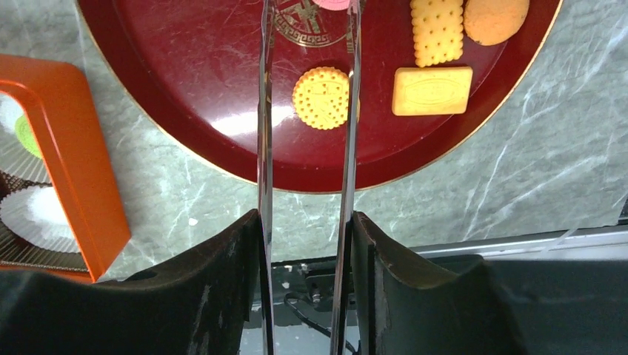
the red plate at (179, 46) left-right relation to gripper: Left.
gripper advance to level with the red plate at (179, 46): 14.4 centimetres.
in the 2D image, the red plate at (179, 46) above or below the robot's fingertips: Above.
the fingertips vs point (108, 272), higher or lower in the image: Higher.
